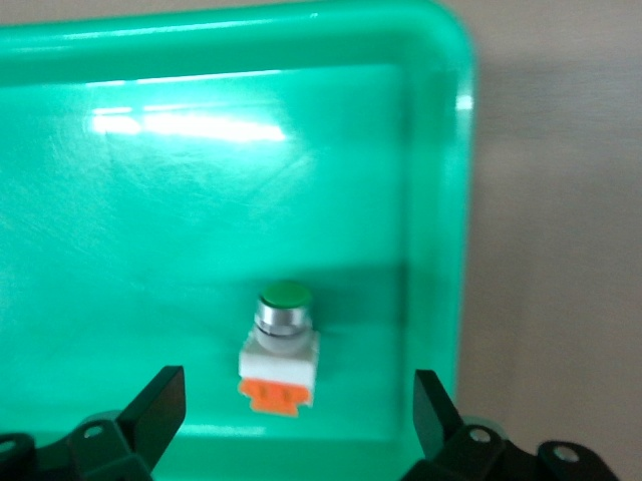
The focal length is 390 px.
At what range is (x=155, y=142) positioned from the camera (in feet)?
0.615

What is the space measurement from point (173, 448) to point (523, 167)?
0.257m

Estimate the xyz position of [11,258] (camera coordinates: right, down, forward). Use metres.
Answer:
(-0.173, 0.007, 0.213)

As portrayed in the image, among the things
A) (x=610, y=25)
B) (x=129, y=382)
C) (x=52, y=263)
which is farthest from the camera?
(x=129, y=382)

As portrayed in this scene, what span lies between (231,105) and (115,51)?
0.166ft

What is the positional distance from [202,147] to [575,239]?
0.615 ft

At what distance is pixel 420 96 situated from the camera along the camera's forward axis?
0.165m

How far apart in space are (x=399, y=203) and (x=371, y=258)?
3.1 centimetres

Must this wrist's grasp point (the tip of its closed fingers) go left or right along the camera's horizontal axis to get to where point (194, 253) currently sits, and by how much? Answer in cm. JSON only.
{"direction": "left", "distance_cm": 5.8}

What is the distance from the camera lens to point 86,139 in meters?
0.189

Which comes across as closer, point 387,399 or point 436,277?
point 436,277

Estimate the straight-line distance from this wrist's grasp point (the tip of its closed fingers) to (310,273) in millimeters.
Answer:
62

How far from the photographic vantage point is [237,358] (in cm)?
22.5

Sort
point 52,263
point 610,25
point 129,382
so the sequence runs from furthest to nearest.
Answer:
1. point 129,382
2. point 52,263
3. point 610,25

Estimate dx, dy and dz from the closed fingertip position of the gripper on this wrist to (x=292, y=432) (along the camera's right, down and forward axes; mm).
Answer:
(-9, 54, 75)

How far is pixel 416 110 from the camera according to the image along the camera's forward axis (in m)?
0.169

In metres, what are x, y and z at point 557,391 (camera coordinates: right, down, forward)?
(0.132, 0.083, 0.218)

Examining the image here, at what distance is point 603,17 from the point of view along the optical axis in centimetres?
15.8

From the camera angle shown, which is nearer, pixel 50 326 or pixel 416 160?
pixel 416 160

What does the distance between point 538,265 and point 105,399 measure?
264 mm

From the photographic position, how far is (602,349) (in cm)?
20.8

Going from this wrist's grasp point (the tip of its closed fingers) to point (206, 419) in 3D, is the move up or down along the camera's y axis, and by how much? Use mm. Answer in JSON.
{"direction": "down", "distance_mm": 47}

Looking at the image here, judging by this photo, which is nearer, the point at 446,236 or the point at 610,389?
the point at 446,236

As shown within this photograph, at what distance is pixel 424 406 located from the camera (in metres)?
0.133

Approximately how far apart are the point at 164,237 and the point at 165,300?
0.120ft

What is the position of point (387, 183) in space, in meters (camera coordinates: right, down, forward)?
(0.030, -0.029, 0.185)

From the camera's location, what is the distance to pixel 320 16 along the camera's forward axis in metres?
0.144
